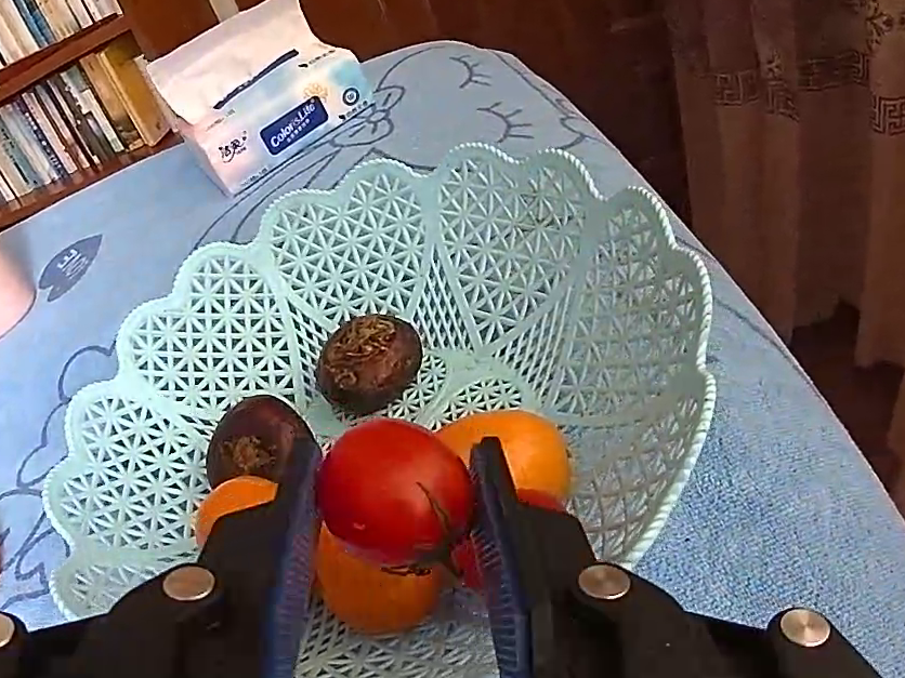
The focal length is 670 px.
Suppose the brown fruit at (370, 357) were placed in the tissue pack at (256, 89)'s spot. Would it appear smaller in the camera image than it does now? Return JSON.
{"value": "yes"}

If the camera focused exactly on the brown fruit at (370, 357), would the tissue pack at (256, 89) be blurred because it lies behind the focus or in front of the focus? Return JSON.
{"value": "behind the focus"}

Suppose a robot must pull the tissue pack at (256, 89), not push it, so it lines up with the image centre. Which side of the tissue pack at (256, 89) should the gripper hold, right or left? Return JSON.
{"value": "right"}

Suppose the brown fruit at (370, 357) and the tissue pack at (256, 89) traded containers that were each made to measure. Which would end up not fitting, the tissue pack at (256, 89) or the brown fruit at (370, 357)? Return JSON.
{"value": "the tissue pack"}

